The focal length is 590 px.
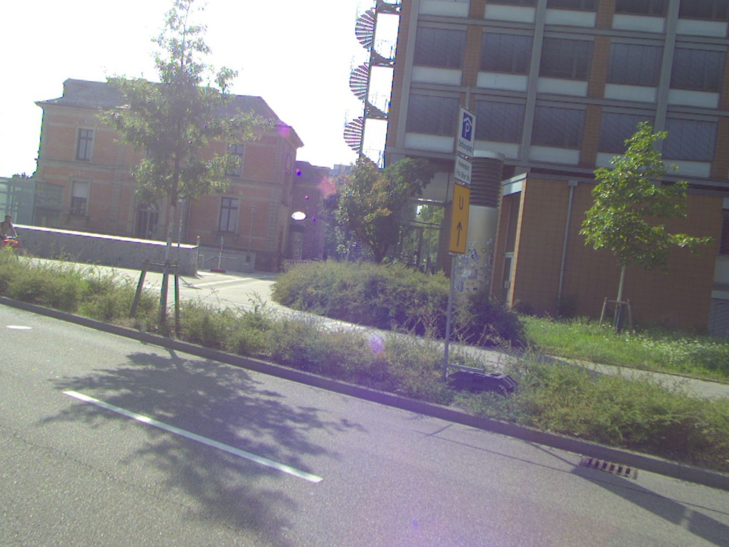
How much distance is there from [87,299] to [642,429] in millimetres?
10629

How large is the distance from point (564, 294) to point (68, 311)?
51.8 feet

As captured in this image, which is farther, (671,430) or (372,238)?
(372,238)

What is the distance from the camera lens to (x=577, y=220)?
2053 centimetres

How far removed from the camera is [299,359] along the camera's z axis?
860 centimetres

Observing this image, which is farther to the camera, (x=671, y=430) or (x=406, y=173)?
(x=406, y=173)

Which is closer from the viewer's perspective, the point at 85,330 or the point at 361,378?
the point at 361,378

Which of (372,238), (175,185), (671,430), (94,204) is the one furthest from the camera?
(94,204)

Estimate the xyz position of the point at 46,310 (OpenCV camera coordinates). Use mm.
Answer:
(-6075, 686, 10822)

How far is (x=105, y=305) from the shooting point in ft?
34.4

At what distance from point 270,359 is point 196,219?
38.6 meters

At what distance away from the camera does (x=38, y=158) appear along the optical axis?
4544 cm

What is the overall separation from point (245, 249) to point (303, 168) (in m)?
33.5

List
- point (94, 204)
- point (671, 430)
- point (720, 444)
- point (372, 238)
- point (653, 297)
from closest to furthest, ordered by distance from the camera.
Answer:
point (671, 430), point (720, 444), point (653, 297), point (372, 238), point (94, 204)

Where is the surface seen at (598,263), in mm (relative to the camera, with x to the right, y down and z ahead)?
(7931, -326, 20493)

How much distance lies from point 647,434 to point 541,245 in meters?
14.6

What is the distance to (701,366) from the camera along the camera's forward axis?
1234 centimetres

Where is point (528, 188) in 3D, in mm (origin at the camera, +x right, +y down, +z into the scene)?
(5630, -2820, 20648)

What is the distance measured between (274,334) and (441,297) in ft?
19.9

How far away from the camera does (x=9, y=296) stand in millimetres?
12170

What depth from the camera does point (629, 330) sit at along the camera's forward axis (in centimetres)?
1625

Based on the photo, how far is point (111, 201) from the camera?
146 feet

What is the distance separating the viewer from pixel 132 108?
991cm
